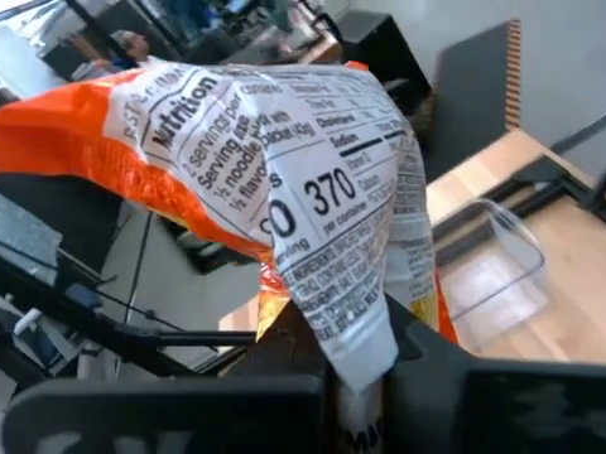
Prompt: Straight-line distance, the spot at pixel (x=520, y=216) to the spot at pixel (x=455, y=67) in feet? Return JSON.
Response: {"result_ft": 7.1}

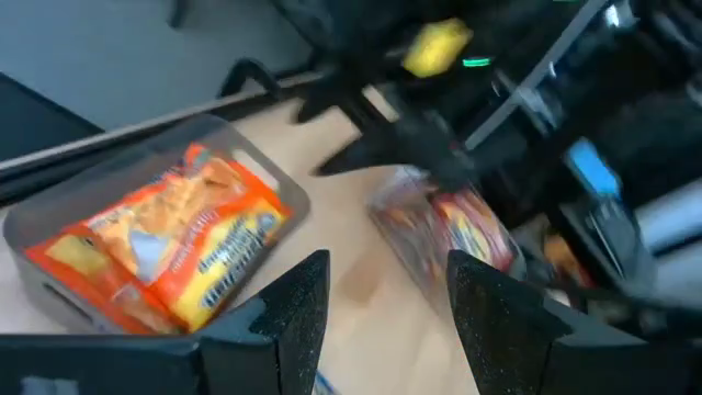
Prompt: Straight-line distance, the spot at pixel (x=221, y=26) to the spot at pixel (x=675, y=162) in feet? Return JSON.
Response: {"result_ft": 11.7}

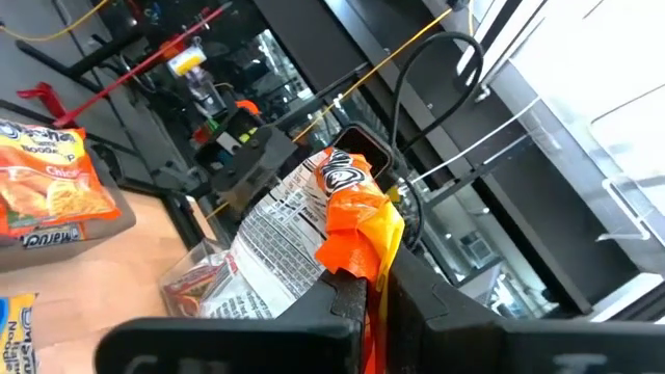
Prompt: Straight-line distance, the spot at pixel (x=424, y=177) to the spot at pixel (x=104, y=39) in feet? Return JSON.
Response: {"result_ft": 11.1}

